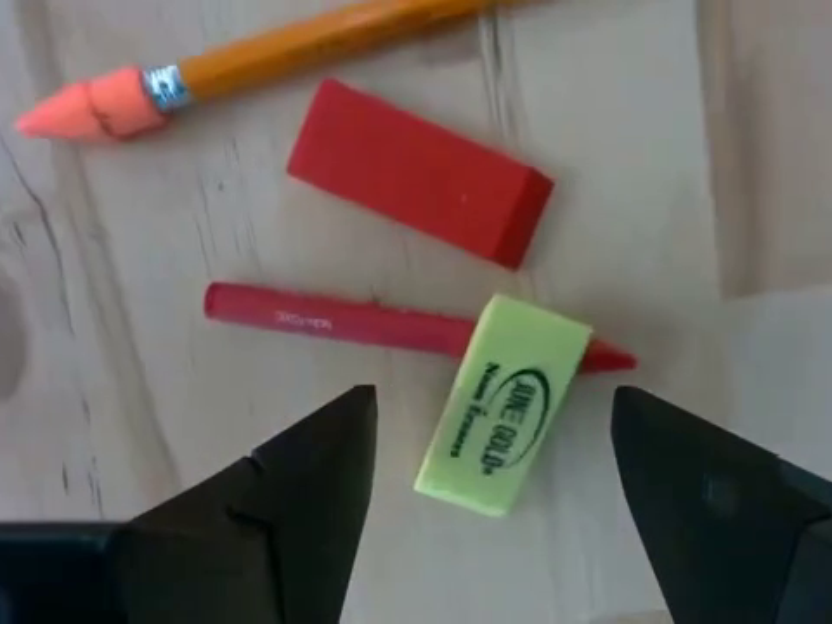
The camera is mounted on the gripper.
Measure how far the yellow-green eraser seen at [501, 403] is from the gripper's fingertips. 0.3 centimetres
